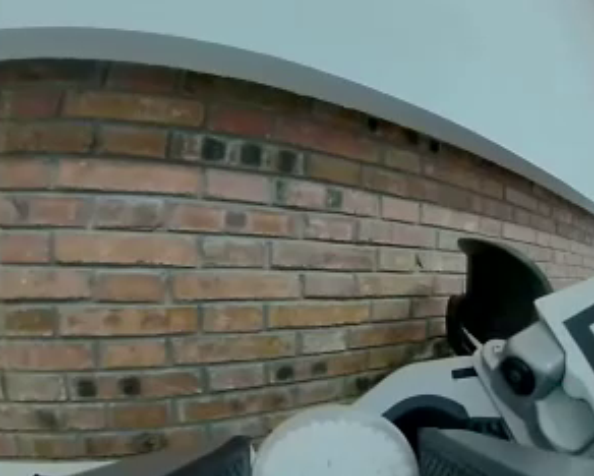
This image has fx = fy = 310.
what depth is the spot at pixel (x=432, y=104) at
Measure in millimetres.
523
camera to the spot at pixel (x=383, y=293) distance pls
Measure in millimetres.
665
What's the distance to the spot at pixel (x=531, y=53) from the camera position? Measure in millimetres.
658
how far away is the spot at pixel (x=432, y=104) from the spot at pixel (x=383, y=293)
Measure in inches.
16.0
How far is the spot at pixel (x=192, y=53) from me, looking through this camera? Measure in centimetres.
40.9
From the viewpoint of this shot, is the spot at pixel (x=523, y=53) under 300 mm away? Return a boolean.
False
